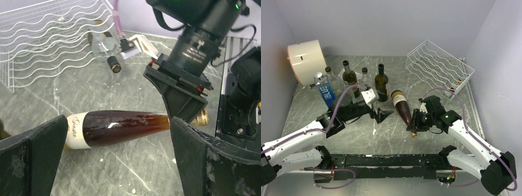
**Question:** Please tell me the depth of the small dark bottle at <114, 63> as seen from the camera. (in cm) Leave out the unit.
**Answer:** 49.6

**Question:** So how far away from us is the rack at <43, 41> in this picture? (in cm) Leave out the unit.
**Answer:** 61.9

**Question:** Give me the depth of the surface at <200, 128>. (in cm) Leave out the unit.
**Answer:** 42.2

**Question:** What's the depth to the surface at <168, 109>? (in cm) Leave out the unit.
**Answer:** 27.6

**Question:** Camera-to-surface at <24, 56> range? (in cm) Leave out the unit.
**Answer:** 62.4

**Question:** Estimate the distance from the camera to the surface at <72, 24>. (in cm) Leave out the unit.
**Answer:** 59.7

